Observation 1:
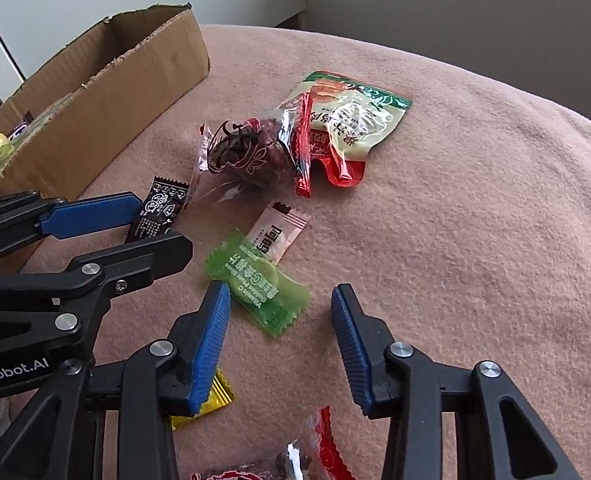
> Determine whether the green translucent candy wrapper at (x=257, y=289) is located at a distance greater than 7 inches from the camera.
no
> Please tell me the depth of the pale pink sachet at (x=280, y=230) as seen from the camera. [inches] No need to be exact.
about 6 inches
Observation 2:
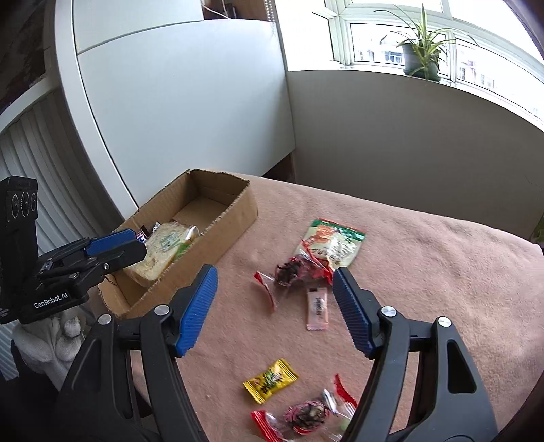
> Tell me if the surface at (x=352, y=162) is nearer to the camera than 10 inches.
no
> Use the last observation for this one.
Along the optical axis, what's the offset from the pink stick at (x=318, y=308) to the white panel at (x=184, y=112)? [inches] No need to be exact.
about 8 inches
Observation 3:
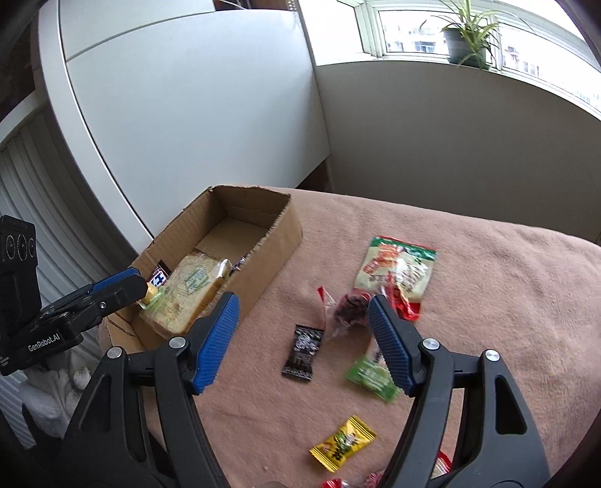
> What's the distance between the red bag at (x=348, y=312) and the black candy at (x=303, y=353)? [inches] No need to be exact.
about 2 inches
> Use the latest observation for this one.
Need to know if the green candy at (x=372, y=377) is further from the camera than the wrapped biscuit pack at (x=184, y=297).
no
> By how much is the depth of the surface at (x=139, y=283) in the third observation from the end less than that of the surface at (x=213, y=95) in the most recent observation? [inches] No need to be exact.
10 inches
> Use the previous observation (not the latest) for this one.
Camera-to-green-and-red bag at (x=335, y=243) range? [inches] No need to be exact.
about 10 inches
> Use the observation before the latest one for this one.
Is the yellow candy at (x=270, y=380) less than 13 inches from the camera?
yes
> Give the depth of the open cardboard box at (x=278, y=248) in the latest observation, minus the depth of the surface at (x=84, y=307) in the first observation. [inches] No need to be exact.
7 inches
